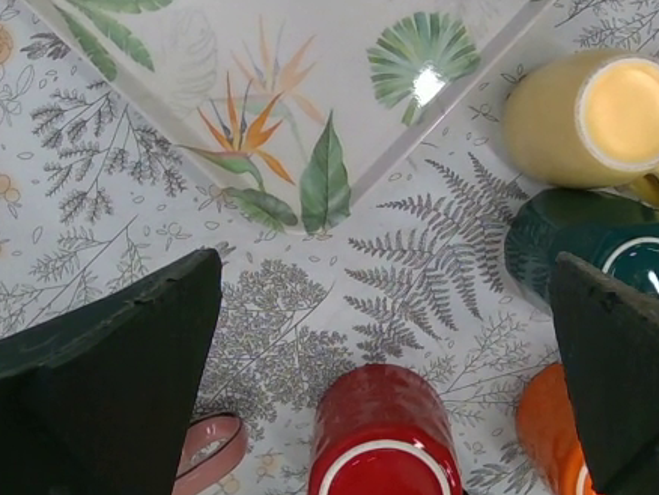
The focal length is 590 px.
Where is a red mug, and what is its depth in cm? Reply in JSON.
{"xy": [384, 476], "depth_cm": 30.2}
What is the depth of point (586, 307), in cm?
12.0
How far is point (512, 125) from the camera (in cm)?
35.5
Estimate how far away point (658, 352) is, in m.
0.088
